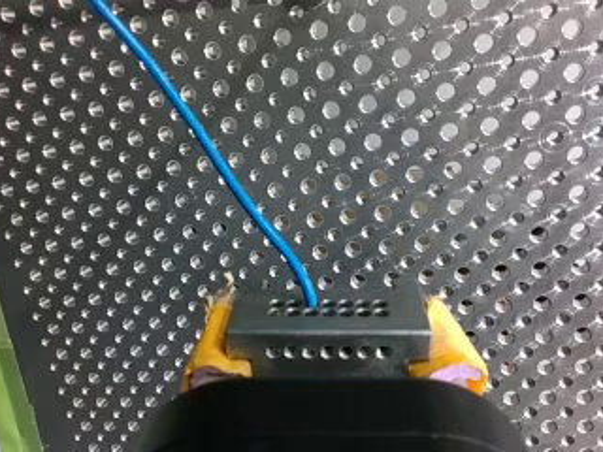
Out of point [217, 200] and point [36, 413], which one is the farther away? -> Point [36, 413]
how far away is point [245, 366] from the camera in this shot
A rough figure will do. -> 123 millimetres
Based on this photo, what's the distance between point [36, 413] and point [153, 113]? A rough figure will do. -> 255 millimetres
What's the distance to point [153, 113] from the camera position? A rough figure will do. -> 333 millimetres
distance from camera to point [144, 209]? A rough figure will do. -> 354 millimetres
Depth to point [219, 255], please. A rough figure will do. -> 350 millimetres
